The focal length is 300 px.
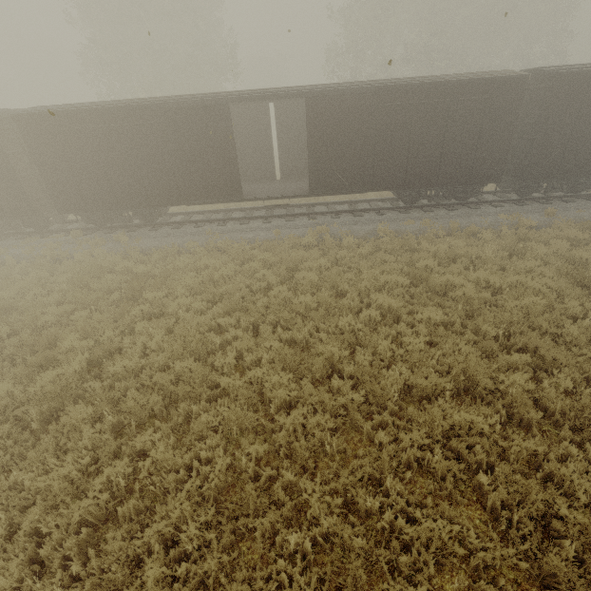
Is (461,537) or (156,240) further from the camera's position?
(156,240)

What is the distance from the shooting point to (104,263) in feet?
37.1

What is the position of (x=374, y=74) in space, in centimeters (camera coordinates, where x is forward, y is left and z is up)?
(2747, -719, 2004)

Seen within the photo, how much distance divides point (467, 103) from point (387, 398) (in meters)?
11.4

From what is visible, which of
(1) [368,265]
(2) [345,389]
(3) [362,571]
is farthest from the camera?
(1) [368,265]

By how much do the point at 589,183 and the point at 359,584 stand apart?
1742cm

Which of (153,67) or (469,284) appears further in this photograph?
(153,67)

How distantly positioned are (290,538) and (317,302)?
18.9 feet

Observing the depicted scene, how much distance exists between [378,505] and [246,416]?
100 inches

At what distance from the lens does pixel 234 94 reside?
11161 millimetres

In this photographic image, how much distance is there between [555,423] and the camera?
526cm

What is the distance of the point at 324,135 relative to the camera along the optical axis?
454 inches

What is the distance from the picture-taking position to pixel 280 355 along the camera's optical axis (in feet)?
21.2

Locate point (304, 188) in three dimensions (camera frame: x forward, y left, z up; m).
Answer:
(13.47, -0.40, 4.75)

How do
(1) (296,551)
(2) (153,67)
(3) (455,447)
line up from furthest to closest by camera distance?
(2) (153,67) > (3) (455,447) > (1) (296,551)

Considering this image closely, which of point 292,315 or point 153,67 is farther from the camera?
point 153,67

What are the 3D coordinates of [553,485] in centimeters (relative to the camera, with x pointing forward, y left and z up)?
(432, -368, -270)

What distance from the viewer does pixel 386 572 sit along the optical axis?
3.61m

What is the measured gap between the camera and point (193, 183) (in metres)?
12.4

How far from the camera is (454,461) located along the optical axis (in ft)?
14.4

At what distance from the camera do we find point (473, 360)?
225 inches
